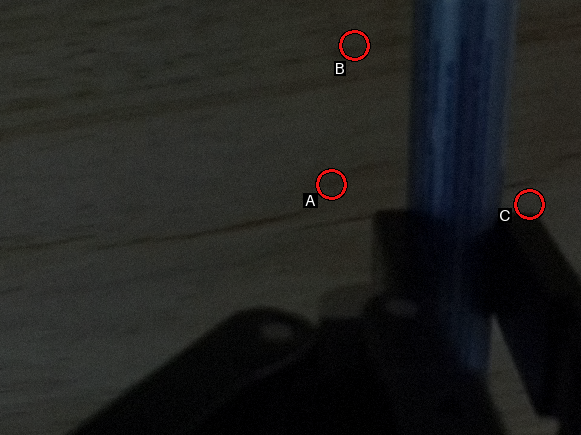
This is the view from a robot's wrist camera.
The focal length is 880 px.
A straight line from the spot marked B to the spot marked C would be 3 in long.
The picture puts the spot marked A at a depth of 10 in.
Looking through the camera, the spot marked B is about 9 in away.
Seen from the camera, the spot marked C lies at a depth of 10 in.
